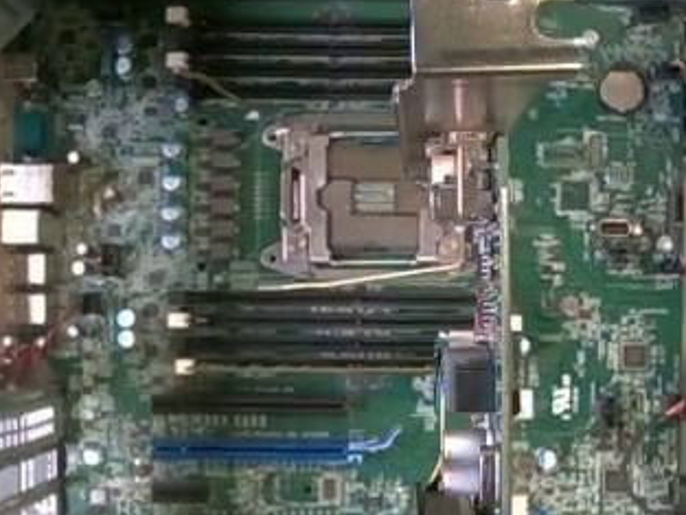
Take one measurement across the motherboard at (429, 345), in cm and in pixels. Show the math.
Real size ≈ 29.0 cm
Edge pixels: (44, 345), (678, 345)
Apparent size = 678 − 44 = 634 px
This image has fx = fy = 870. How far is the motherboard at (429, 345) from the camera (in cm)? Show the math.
Depth = focal length × real size ÷ apparent size = 870 × 29.0 ÷ 634 = 39.8 cm
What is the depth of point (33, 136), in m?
0.391
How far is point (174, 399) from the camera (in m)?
0.393
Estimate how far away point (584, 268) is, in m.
0.398
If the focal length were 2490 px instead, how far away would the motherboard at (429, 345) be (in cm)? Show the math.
Depth = focal length × real size ÷ apparent size = 2490 × 29.0 ÷ 634 = 113.9 cm
